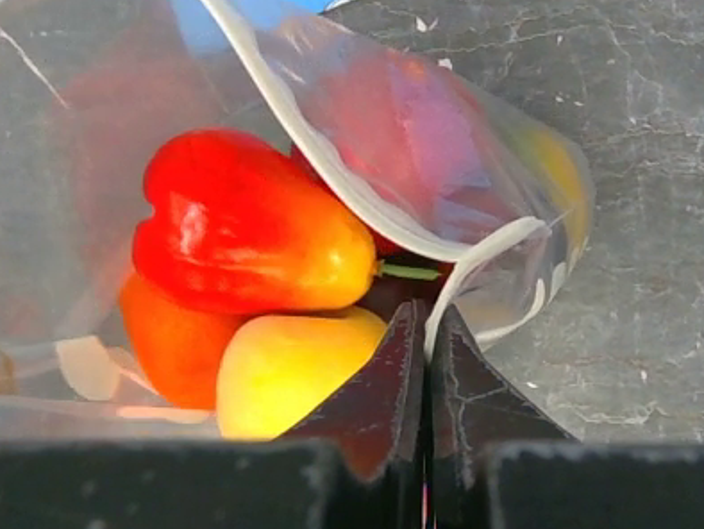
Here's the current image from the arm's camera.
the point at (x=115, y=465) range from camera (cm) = 4
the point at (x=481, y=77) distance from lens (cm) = 37
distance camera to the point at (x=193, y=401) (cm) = 21
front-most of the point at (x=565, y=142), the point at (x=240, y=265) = point at (x=240, y=265)
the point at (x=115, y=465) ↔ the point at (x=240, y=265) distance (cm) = 15
